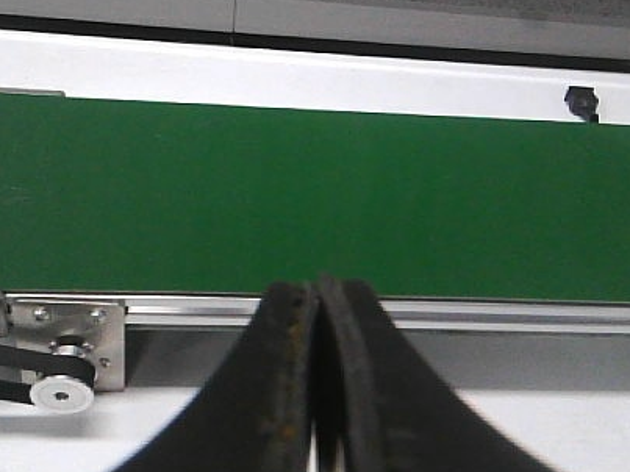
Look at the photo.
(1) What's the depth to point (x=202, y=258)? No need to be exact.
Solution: 37 centimeters.
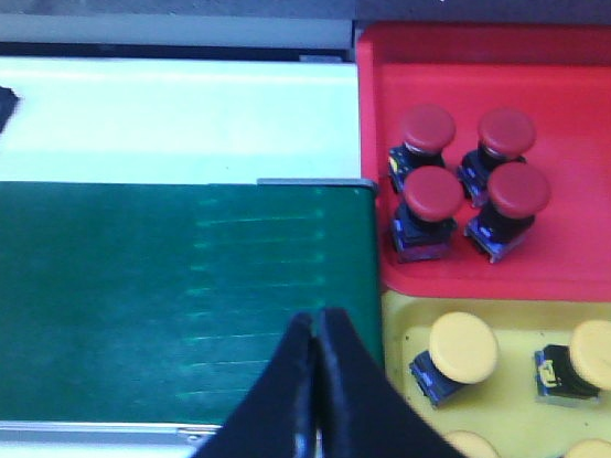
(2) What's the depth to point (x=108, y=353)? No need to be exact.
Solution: 31 centimeters.
